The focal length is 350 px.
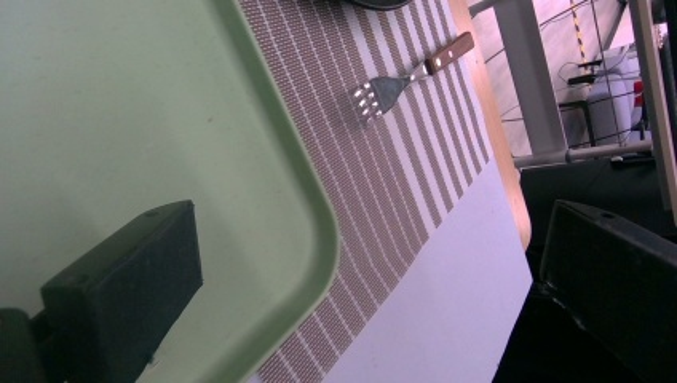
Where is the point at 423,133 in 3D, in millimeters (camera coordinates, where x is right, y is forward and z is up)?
(66, 266, 44)

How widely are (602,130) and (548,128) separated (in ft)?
7.239

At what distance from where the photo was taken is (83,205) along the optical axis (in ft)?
0.371

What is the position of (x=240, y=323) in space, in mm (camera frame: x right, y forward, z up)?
(-41, 147, -56)

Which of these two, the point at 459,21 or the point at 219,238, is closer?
the point at 219,238

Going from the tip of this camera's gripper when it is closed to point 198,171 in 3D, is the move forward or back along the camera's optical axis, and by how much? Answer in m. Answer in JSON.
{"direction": "forward", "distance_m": 0.027}

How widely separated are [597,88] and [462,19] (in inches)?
166.83

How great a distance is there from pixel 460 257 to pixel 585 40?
171.64 inches

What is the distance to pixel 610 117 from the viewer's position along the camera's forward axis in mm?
3534

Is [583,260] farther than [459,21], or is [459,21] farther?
[459,21]

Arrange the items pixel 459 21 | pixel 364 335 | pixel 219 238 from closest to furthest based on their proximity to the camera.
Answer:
1. pixel 219 238
2. pixel 364 335
3. pixel 459 21

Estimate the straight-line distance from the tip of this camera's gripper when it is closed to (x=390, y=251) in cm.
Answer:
12.3

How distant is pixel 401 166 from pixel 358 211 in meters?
0.055

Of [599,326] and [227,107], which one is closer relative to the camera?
[599,326]

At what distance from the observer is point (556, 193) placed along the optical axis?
1838mm

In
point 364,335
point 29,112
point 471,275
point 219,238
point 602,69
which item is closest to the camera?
point 29,112

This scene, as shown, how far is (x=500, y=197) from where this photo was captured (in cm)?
36.1

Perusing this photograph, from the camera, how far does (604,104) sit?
3540 millimetres

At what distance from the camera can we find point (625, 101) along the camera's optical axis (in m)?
3.461

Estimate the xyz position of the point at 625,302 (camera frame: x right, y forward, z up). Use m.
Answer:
(0.058, 0.070, -0.023)

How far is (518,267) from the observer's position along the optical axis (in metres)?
0.379

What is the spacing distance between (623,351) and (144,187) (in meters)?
0.144

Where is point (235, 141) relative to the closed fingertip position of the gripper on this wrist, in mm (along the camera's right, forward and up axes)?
(-53, 39, 28)

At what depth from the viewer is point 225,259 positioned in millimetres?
145

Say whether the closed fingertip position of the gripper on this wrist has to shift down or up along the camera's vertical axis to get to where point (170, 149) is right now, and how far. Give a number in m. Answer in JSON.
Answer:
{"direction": "up", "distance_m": 0.023}

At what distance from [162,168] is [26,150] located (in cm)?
3.8

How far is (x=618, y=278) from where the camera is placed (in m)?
0.071
